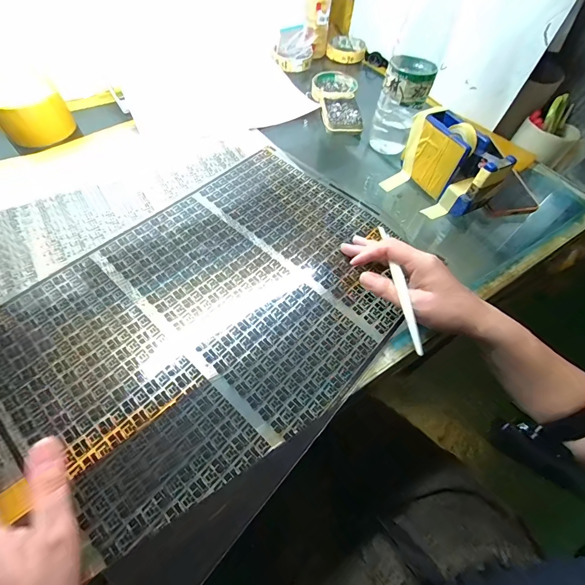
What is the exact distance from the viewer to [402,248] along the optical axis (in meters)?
0.30

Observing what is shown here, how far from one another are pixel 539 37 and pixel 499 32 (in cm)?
5.7

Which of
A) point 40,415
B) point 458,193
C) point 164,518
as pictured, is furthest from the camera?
point 458,193

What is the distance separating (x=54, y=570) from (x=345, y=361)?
0.25 metres

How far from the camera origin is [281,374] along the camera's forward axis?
0.29 m

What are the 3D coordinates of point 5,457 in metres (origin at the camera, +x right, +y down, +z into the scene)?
(-0.225, 0.130, 0.239)

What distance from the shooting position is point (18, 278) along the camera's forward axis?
0.32m

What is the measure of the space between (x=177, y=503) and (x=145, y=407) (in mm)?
79

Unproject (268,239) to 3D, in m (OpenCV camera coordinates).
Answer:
(-0.029, -0.064, 0.368)

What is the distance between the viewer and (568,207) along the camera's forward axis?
18.74 inches

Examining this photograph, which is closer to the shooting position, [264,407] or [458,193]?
[264,407]

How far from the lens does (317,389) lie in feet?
0.93

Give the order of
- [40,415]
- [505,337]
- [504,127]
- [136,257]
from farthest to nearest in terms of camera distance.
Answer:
1. [504,127]
2. [136,257]
3. [505,337]
4. [40,415]

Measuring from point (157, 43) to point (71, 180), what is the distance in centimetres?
40.7

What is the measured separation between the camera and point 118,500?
0.23 m

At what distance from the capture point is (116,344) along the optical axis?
28.9 cm

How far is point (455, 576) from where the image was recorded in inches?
11.85

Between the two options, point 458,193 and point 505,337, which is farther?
point 458,193

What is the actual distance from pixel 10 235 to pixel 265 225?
0.29 m

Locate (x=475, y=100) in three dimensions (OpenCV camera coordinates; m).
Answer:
(0.325, -0.341, 0.542)

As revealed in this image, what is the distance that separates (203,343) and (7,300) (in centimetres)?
21.0

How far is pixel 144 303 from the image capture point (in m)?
0.31

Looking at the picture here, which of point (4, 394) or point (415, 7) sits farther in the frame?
point (415, 7)
